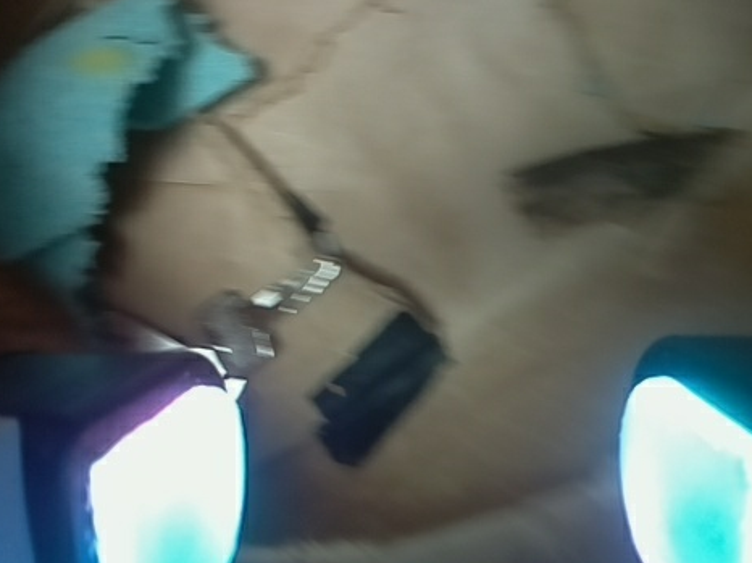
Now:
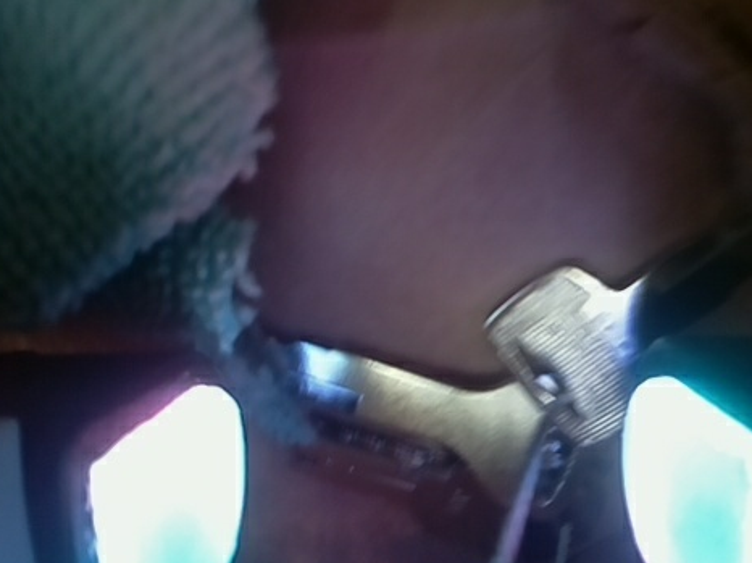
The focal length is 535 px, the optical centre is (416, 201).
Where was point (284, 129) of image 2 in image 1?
[124, 212]
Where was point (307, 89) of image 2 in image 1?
[135, 198]
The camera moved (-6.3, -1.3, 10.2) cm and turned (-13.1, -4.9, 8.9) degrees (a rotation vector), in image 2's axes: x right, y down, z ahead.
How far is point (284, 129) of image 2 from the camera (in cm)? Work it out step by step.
Same point in image 1: (124, 212)
Lens distortion: small
With the camera's turn undone = (124, 212) rotated by (13.1, 4.9, -8.9) degrees = (173, 131)
Parallax in x = 173 - 284 = -111 px
Pixels from centre = 173 - 416 = -243 px
Depth = (focal length · move right - pixels from centre · move ahead) / parallax = (535 · (-6.3) - (-243) · 10.2) / (-111) = (-3370.5 - (-2478.6)) / (-111) = -891.9 / (-111) = 8.0 cm
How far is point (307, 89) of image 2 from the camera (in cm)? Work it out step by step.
Same point in image 1: (135, 198)
Lens distortion: small
With the camera's turn undone = (135, 198) rotated by (13.1, 4.9, -8.9) degrees = (180, 116)
Parallax in x = 180 - 307 = -127 px
Pixels from centre = 180 - 416 = -236 px
Depth = (focal length · move right - pixels from centre · move ahead) / parallax = (535 · (-6.3) - (-236) · 10.2) / (-127) = (-3370.5 - (-2407.2)) / (-127) = -963.3 / (-127) = 7.6 cm
